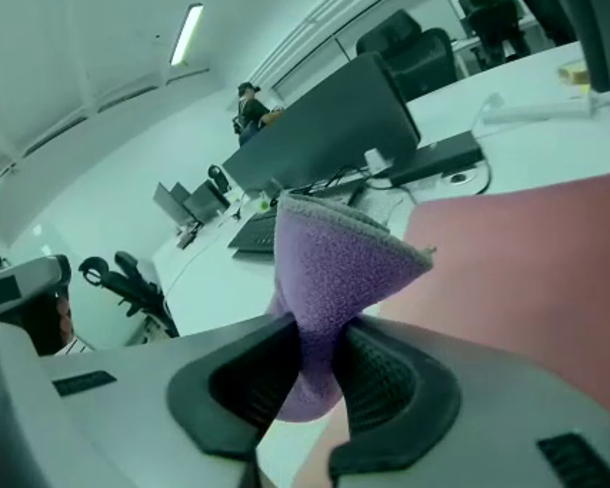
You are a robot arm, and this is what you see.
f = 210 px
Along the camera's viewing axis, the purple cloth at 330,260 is 9.2 cm out.
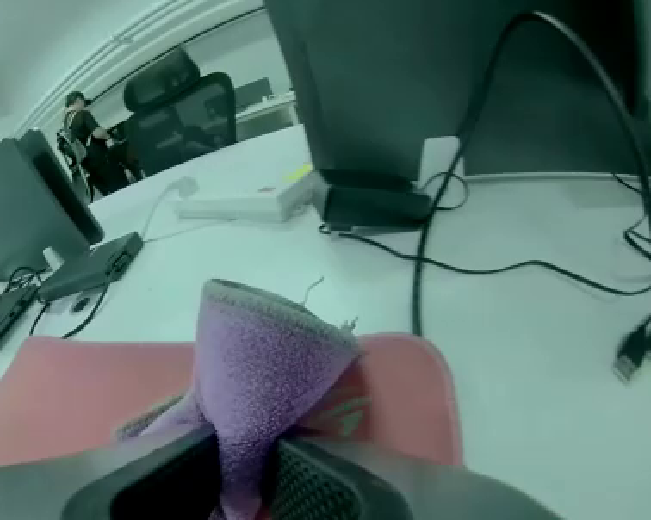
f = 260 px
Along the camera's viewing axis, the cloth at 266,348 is 8.7 cm out.
